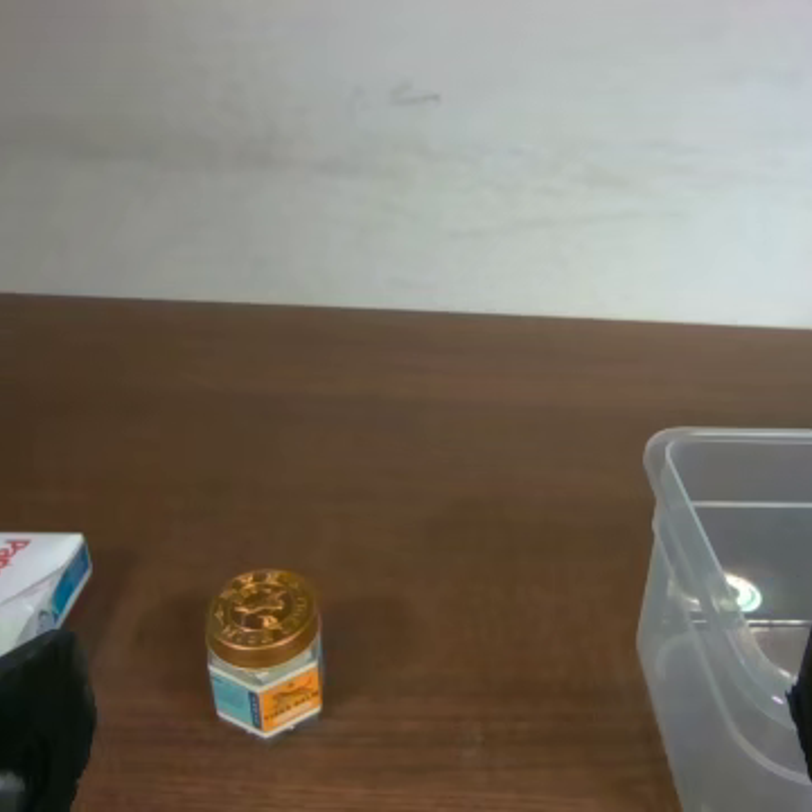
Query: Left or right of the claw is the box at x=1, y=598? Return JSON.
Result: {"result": "left"}
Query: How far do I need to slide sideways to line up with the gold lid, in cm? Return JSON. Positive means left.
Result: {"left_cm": 6.7}
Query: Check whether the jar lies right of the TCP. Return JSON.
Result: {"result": false}
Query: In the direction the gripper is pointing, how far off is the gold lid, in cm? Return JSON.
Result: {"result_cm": 13.4}
